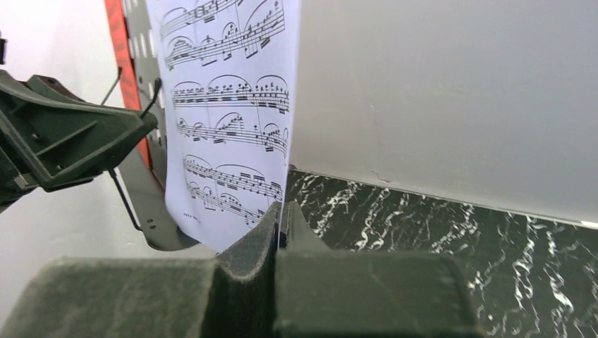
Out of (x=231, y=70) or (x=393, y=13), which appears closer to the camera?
(x=231, y=70)

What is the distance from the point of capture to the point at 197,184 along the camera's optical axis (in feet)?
0.687

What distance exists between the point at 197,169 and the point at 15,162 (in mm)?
150

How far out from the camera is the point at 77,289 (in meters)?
0.032

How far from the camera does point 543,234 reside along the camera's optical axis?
0.619 m

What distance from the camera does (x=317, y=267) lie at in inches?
1.35

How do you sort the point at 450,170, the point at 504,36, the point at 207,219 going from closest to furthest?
the point at 207,219
the point at 504,36
the point at 450,170

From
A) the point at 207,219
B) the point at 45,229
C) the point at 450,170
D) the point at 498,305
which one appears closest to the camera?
the point at 207,219

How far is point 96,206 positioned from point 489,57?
33.78 inches

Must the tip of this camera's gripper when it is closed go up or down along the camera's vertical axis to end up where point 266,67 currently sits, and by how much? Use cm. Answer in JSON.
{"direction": "up", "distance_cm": 6.7}

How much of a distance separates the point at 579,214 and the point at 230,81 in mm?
763

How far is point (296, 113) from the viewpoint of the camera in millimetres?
944

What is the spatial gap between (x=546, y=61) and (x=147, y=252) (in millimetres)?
935

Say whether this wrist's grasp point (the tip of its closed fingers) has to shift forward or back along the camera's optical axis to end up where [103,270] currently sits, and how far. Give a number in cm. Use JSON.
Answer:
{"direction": "back", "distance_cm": 11.6}

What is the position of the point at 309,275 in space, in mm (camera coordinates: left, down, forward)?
(-1, 11, 33)

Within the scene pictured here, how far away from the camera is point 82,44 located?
0.619m

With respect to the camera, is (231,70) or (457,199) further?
(457,199)

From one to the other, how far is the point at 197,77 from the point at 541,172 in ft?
2.293

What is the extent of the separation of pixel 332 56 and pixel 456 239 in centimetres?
51.1

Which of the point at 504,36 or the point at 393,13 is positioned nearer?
the point at 504,36

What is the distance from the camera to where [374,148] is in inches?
33.30

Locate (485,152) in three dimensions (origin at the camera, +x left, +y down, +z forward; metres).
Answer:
(-0.401, -0.043, 0.655)

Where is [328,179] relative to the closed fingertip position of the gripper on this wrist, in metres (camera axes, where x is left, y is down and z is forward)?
(-0.103, 0.007, 0.848)

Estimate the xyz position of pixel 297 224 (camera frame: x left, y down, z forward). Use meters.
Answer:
(0.001, 0.019, 0.109)

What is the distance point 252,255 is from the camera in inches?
3.21

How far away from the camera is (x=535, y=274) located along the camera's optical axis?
56.7 cm

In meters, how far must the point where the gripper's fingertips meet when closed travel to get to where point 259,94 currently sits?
0.057
